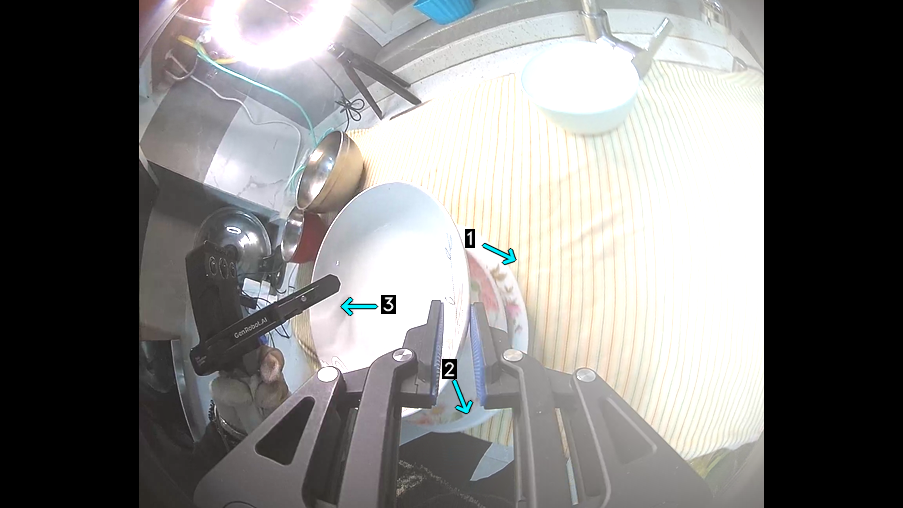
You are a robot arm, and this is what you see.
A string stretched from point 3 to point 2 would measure 15 centimeters.
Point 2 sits 16 centimeters from the camera.
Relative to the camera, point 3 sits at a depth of 21 centimeters.
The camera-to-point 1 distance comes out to 21 centimeters.
